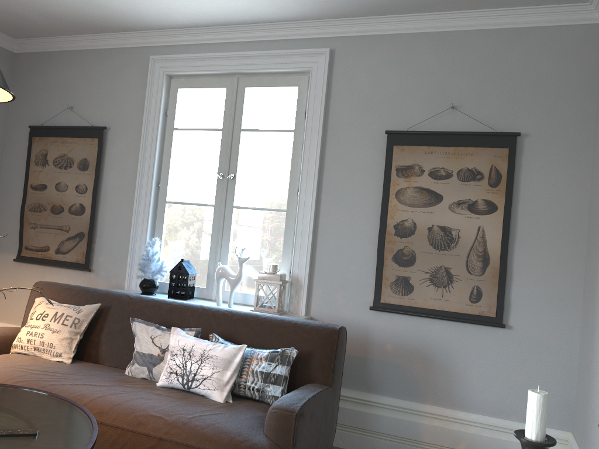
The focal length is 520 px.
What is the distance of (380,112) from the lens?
335 cm

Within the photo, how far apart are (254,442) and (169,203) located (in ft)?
7.17

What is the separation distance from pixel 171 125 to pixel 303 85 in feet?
3.53

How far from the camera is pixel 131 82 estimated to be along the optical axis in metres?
4.04

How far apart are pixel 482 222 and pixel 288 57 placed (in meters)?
1.70

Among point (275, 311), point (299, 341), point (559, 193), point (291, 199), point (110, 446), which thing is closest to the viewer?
point (110, 446)

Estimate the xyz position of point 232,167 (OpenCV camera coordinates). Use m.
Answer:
(-0.48, -0.39, 3.73)

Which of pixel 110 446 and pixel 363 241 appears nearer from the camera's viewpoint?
pixel 110 446

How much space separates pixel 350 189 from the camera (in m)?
3.38

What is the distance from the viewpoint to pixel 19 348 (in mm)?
3102

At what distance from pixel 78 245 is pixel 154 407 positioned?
210 cm

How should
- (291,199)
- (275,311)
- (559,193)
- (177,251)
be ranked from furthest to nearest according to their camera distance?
(177,251)
(291,199)
(275,311)
(559,193)

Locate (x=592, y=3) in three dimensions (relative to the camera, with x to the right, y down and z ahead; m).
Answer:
(1.63, -1.21, 2.88)

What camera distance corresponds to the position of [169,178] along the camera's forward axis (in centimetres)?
391

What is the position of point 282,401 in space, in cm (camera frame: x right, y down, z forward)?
(-8, 80, 229)

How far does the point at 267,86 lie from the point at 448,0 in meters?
1.32

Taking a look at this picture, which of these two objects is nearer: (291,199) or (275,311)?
(275,311)

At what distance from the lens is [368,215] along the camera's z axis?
332cm

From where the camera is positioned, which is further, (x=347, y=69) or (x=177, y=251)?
(x=177, y=251)

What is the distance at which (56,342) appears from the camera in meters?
3.02

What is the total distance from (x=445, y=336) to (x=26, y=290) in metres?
3.32

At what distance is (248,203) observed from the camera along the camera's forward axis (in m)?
3.67

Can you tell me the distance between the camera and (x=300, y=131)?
3570 millimetres
